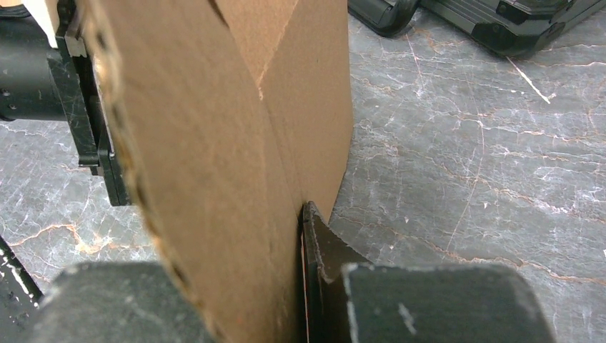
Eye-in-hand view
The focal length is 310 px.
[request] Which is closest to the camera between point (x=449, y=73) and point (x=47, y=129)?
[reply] Point (x=449, y=73)
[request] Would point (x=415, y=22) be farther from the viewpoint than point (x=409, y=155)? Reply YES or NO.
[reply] YES
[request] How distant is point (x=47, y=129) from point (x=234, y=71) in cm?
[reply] 39 centimeters
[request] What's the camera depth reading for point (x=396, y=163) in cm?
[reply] 25 centimeters
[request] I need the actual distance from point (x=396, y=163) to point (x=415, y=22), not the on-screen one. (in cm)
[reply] 17 centimeters
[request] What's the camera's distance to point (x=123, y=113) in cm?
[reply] 4 centimeters
